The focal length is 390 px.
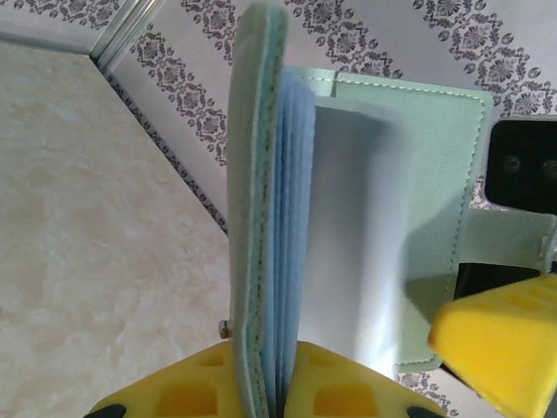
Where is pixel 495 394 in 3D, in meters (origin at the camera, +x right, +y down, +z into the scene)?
(0.066, 0.056, 0.118)

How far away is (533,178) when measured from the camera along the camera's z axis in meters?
0.182

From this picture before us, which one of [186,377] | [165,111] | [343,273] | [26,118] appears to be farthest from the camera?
[165,111]

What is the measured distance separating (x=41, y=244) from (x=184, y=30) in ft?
1.558

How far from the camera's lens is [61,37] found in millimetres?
640

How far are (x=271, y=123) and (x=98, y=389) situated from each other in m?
0.374

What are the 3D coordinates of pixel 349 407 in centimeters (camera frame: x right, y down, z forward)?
(1.3, 3.7, 7.1)

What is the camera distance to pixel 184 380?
0.232 feet

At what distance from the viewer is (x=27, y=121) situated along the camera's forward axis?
477 millimetres

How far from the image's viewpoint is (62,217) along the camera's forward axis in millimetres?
431

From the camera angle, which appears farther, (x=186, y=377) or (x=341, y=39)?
(x=341, y=39)

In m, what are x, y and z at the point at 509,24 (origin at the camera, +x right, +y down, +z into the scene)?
(0.316, -0.253, 0.552)

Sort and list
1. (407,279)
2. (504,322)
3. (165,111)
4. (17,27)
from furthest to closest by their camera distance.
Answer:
(165,111)
(17,27)
(407,279)
(504,322)

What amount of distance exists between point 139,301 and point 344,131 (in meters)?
0.387

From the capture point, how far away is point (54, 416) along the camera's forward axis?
0.305m

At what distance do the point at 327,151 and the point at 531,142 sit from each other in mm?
111

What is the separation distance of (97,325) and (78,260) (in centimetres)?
7.6

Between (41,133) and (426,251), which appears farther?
(41,133)

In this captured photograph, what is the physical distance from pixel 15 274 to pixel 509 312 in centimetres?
39.4

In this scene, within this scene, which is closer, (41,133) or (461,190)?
(461,190)

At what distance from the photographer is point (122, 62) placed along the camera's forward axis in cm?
74.7

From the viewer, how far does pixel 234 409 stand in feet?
0.203

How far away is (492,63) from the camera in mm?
568
